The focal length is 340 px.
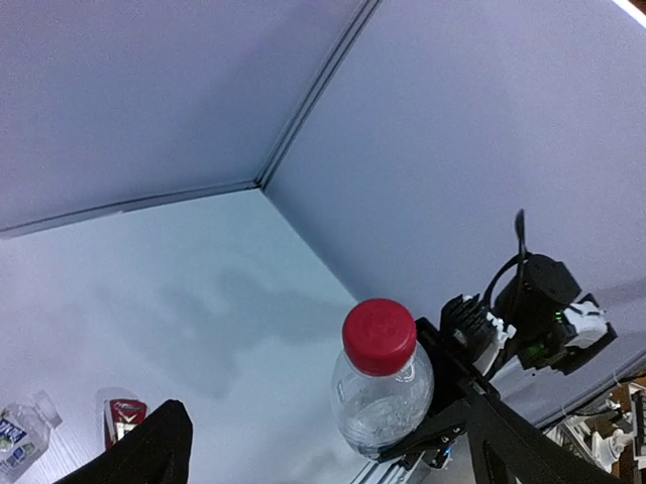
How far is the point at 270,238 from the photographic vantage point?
2.766ft

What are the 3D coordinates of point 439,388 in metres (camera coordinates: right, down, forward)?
(0.097, 0.120, 0.242)

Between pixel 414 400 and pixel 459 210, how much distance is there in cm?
58.2

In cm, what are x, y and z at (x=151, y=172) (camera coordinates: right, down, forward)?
(-35.5, -13.8, 68.4)

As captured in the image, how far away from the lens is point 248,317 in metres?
0.656

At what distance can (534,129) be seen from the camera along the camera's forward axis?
1.843 ft

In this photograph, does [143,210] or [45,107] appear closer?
[45,107]

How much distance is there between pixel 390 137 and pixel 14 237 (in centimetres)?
81.5

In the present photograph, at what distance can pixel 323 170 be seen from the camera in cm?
87.2

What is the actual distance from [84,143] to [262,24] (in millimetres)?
405

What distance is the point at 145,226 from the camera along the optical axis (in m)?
0.674

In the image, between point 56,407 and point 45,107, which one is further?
point 45,107

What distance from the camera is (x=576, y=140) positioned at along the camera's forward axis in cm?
51.5

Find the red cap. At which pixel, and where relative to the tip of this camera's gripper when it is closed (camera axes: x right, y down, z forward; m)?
(378, 335), offset (0.026, -0.009, 0.049)

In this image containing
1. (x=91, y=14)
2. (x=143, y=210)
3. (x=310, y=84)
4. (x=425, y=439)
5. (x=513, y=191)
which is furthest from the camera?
(x=310, y=84)

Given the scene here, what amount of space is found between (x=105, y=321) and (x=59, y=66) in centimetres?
41.6

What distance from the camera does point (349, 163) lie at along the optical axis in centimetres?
82.4

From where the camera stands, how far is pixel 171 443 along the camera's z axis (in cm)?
7.8
